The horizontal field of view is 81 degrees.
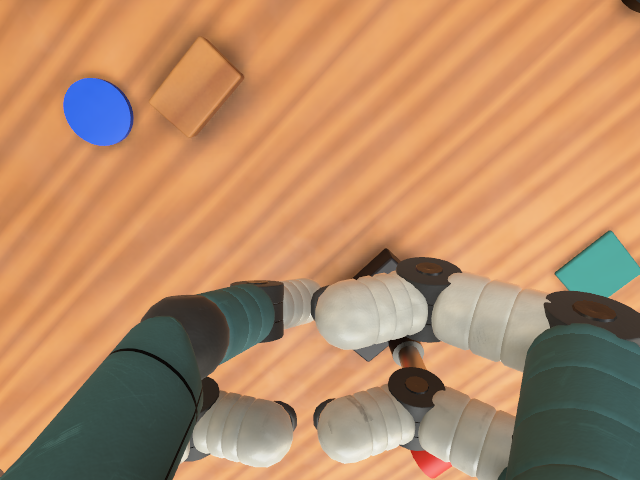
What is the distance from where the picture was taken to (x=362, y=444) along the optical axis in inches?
3.80

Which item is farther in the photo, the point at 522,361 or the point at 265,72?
the point at 265,72

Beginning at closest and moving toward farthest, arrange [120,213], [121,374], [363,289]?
[121,374] → [363,289] → [120,213]

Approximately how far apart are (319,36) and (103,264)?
0.783 feet

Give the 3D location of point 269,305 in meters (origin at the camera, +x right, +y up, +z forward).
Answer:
(-0.014, -0.018, 0.104)

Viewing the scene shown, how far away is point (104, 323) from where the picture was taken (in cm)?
32.3

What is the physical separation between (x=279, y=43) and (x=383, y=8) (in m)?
0.07

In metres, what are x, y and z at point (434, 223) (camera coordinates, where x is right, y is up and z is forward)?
(0.092, 0.013, 0.302)

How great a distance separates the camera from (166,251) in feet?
0.99

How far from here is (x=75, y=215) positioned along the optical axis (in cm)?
28.8

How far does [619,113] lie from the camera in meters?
0.28

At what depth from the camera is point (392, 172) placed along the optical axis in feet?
0.94

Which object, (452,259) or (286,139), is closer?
(286,139)

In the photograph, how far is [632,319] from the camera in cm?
7.2

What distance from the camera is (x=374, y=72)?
260mm

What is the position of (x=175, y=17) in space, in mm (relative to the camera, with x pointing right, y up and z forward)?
(-93, 144, 243)

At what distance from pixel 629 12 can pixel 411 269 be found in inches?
11.45

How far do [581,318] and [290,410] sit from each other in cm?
7.4

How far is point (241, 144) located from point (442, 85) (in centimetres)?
14.8

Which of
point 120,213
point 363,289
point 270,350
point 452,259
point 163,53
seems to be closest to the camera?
point 363,289

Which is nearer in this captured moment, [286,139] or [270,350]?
[286,139]

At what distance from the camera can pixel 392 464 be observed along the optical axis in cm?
39.8

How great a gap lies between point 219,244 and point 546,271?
27.5 centimetres
